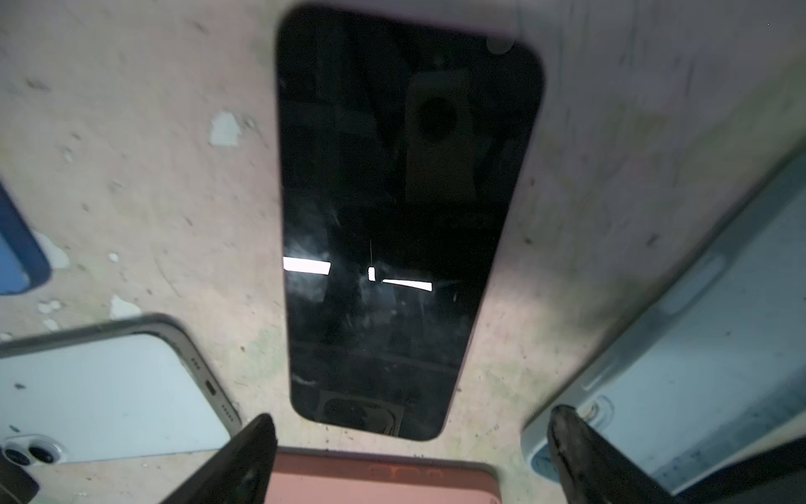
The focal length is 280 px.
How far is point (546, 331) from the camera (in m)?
0.113
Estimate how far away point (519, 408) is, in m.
0.130
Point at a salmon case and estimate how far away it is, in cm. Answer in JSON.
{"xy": [383, 477], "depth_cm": 14.6}
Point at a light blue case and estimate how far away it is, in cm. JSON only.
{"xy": [698, 349], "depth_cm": 11.1}
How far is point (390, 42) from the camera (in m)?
0.077
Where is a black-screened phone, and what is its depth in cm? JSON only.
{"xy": [406, 219], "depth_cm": 9.7}
